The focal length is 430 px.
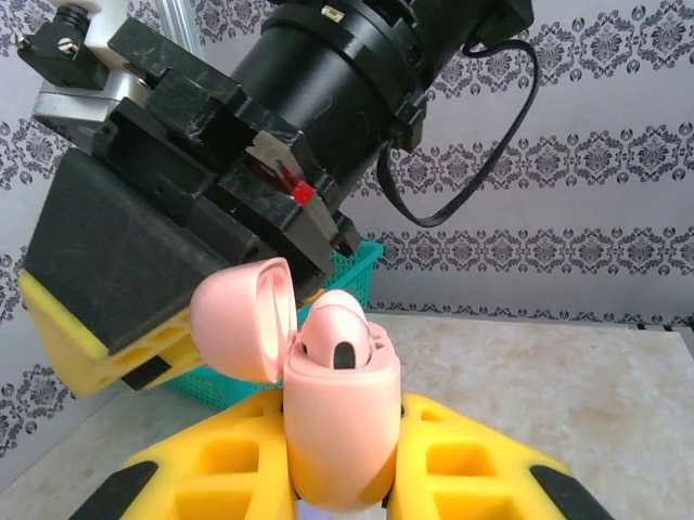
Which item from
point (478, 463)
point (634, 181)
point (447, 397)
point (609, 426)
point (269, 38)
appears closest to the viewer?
point (478, 463)

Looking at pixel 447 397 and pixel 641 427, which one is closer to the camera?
pixel 641 427

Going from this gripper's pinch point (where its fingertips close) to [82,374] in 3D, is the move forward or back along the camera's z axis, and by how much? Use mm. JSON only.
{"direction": "forward", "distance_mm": 21}

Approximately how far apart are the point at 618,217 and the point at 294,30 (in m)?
0.59

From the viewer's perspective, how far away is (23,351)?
489mm

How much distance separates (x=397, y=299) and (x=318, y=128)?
65.1cm

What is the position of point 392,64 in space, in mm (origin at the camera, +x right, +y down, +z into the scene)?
(16, -61, 130)

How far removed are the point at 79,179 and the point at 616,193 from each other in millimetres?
624

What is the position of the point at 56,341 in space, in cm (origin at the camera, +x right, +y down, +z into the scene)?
(-7.6, 2.1, 11.4)

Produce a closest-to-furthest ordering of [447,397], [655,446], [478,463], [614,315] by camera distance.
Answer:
[478,463]
[655,446]
[447,397]
[614,315]

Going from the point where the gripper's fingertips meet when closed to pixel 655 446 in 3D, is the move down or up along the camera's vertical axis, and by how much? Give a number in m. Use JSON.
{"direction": "down", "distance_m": 0.133}

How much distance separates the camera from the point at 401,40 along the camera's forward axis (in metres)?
0.13

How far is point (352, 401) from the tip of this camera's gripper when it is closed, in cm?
2.7

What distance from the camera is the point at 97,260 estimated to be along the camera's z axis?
108mm

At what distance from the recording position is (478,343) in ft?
1.86

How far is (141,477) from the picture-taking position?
65 mm

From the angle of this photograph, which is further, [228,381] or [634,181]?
[634,181]

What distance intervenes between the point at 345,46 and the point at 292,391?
0.10 meters

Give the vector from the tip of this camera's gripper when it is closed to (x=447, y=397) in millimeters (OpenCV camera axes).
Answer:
(123, 119, 396)

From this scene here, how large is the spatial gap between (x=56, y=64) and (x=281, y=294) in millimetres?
126

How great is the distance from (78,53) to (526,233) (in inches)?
23.70

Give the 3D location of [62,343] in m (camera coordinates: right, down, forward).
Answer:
(-0.074, 0.021, 0.113)

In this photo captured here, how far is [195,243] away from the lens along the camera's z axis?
0.11 metres

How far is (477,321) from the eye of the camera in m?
0.61

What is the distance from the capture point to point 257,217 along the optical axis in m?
0.11

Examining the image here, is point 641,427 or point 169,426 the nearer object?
point 641,427

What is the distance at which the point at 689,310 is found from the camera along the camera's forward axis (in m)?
0.58
